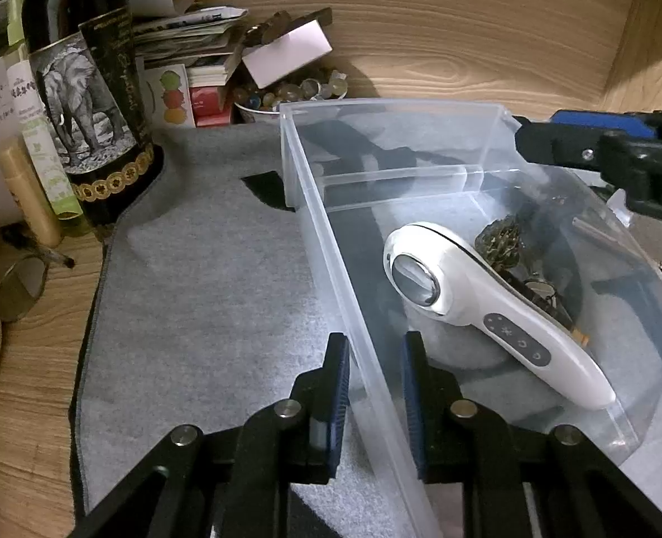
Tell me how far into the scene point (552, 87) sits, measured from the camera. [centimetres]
35.5 cm
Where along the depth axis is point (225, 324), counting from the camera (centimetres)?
17.9 cm
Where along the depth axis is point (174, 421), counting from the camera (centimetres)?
14.4 cm
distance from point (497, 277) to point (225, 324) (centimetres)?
14.4 cm
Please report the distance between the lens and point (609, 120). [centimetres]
11.2 cm
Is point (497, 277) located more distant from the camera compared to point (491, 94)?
Nope
